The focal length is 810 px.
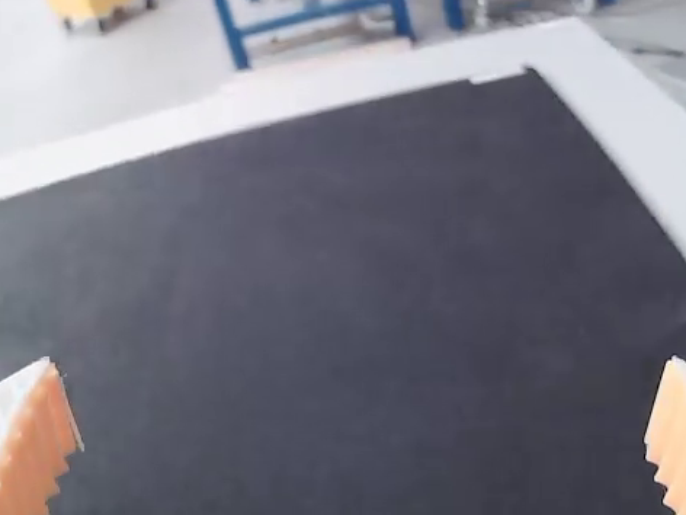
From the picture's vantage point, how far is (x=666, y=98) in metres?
0.780

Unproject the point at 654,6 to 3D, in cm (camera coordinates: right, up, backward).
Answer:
(128.3, 103.8, -293.1)

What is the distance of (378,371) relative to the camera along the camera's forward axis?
1.788 ft

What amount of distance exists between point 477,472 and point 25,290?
51.0 cm

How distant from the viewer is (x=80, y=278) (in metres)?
0.743

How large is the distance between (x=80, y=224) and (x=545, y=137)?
19.62 inches

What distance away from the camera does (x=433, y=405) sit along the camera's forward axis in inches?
19.94

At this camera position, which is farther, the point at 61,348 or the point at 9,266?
the point at 9,266

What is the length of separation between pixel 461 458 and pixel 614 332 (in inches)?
5.63

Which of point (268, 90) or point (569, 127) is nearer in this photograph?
point (569, 127)

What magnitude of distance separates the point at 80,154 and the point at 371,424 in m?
0.668

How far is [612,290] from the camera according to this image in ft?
1.813

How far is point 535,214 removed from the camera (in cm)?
65.2

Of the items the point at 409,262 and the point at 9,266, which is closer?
the point at 409,262

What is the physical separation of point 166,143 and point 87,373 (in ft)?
1.362

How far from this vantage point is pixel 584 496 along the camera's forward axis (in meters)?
0.415

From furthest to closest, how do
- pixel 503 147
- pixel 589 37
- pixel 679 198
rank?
1. pixel 589 37
2. pixel 503 147
3. pixel 679 198

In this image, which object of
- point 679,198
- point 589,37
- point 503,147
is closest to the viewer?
point 679,198

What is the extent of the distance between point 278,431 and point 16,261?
44.1 cm

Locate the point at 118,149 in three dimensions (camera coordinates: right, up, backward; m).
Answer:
(-0.287, 0.139, -0.985)

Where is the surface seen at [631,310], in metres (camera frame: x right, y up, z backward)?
(0.202, -0.037, -0.530)

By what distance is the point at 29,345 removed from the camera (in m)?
0.671

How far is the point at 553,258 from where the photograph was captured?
0.601 metres
